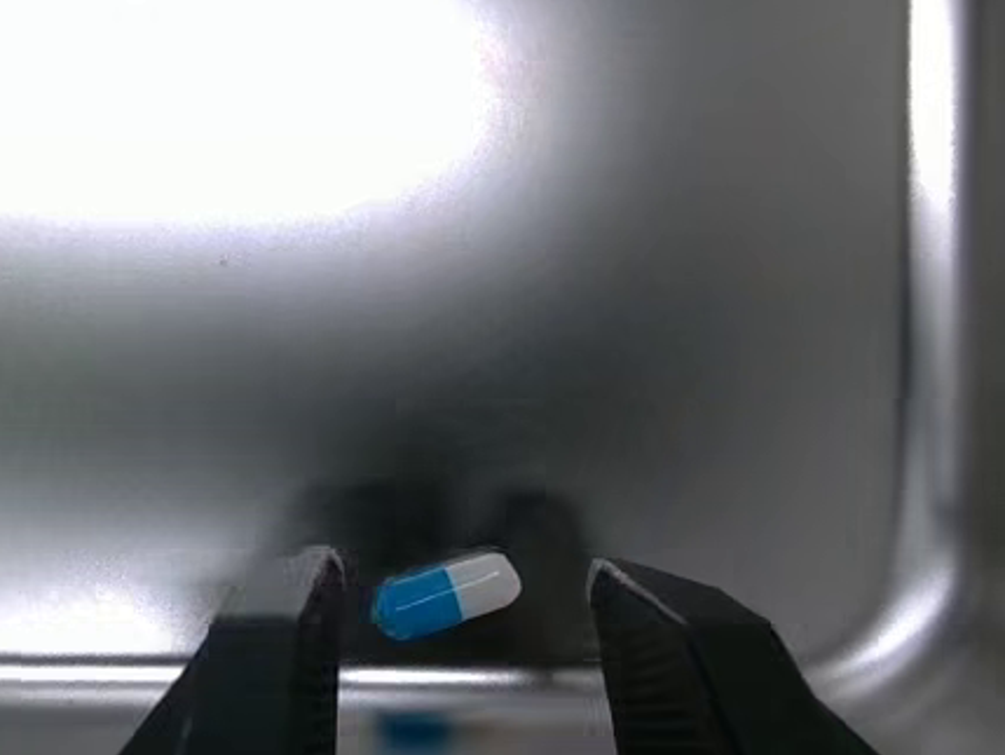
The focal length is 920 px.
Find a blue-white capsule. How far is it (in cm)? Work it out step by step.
Pixel: (434, 599)
Edge pixels: (373, 618), (513, 572)
Apparent span = √((513 - 373)² + (618 - 572)²) = 147 px
True span ≈ 1.9 cm
Distance from the camera = focal length · true span / apparent span = 920 · 1.9 / 147 = 11.9 cm
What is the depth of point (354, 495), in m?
0.125
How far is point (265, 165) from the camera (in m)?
0.122
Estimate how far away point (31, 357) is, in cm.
12.1
